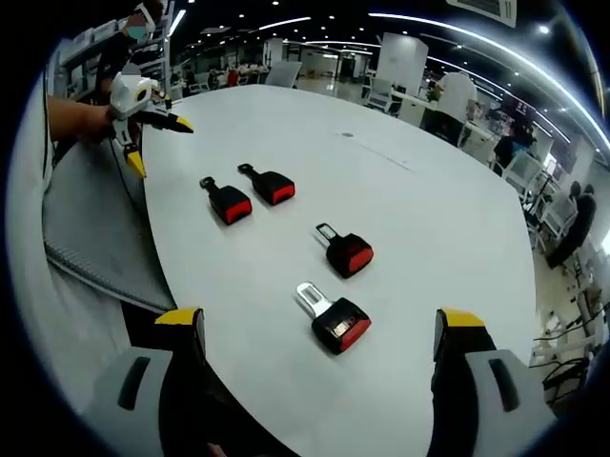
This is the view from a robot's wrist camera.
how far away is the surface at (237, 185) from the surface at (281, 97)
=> 0.991 meters.
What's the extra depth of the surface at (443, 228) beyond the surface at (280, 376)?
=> 0.208 meters.
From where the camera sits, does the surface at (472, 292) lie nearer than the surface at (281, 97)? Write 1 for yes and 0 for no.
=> 1
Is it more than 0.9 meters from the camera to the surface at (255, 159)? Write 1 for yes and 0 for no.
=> 0
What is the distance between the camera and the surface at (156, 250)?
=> 0.254 meters.
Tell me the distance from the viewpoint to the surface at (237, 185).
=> 0.393 meters.
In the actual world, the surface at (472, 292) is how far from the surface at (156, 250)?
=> 0.537 meters.
